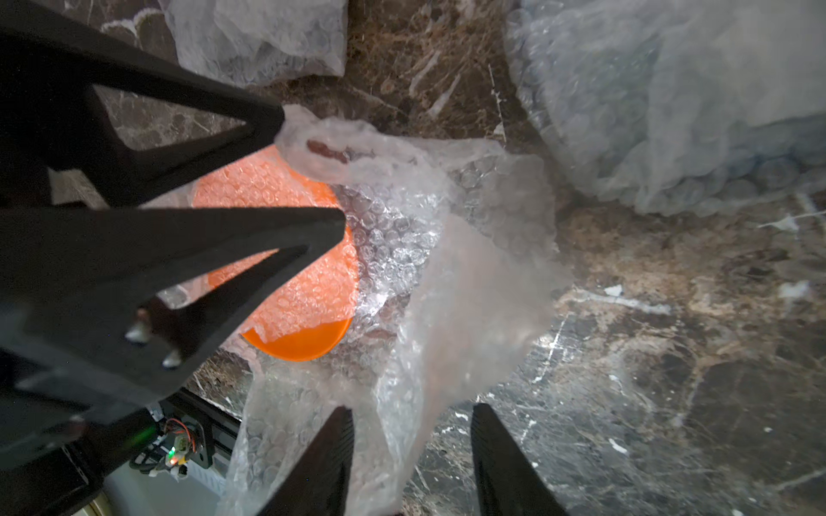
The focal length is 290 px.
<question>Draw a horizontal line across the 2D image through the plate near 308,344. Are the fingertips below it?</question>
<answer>Yes.</answer>
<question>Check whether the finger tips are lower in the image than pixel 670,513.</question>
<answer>No.</answer>
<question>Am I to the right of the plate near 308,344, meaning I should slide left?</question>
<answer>yes</answer>
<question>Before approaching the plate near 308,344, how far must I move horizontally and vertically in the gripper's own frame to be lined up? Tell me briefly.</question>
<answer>Shift 7.7 cm to the left and 6.2 cm down.</answer>
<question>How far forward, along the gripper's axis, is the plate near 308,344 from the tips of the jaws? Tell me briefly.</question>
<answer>The plate near 308,344 is 10.1 cm ahead.</answer>
